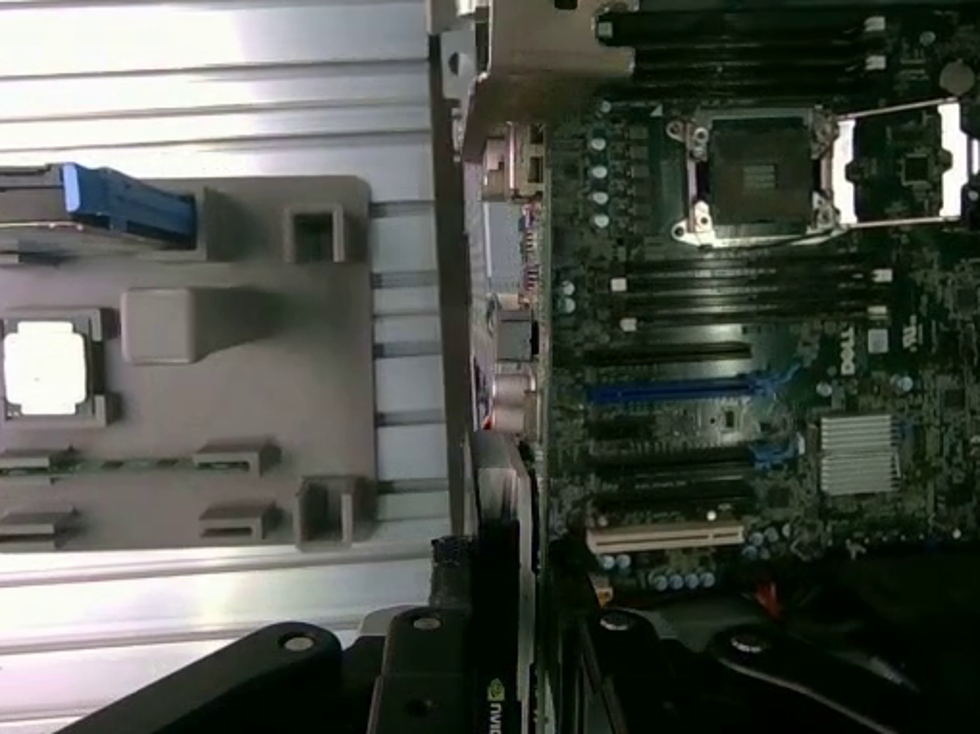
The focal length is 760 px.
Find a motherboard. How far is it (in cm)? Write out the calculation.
Position in the image: (769, 380)
Opposite edges: (751, 110), (781, 566)
Size in pixels = √((781 − 751)² + (566 − 110)²) = 457 px
Real size ≈ 25.7 cm
Depth = focal length × real size / size in pixels = 760 × 25.7 / 457 = 42.7 cm
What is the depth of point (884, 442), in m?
0.428
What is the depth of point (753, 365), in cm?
42.6
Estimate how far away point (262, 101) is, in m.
0.424
